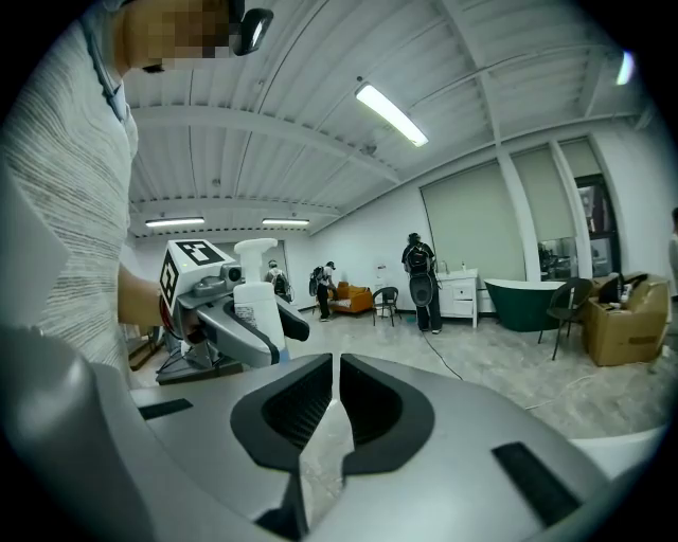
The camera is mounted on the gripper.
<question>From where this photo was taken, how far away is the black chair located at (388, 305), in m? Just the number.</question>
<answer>2.839</answer>
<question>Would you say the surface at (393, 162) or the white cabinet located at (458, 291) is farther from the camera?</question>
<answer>surface at (393, 162)</answer>
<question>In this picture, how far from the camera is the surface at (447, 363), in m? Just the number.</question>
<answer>1.313</answer>
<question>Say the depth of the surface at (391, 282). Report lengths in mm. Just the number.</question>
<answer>3435</answer>
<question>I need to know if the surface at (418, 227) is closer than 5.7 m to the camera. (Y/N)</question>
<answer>Y</answer>
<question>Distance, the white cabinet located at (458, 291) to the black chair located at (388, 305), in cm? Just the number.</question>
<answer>122.1</answer>
